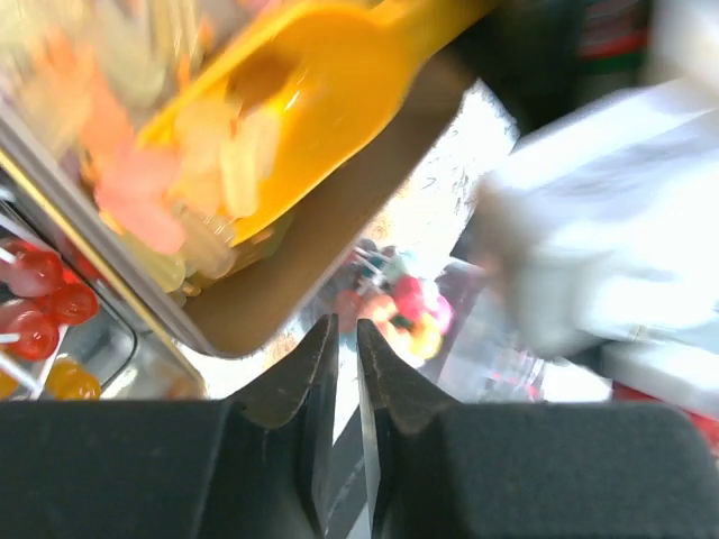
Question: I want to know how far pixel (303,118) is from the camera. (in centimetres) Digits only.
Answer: 18.5

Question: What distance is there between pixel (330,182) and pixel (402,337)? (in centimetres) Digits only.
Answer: 8.7

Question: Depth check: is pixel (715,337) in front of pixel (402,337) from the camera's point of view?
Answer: Yes

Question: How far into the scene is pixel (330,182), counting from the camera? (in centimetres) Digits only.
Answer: 21.0

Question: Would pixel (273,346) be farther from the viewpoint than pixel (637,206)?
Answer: Yes

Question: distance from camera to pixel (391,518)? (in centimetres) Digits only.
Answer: 6.9

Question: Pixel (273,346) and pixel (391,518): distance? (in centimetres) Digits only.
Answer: 18.4

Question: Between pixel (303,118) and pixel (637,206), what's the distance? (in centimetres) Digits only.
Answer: 14.5

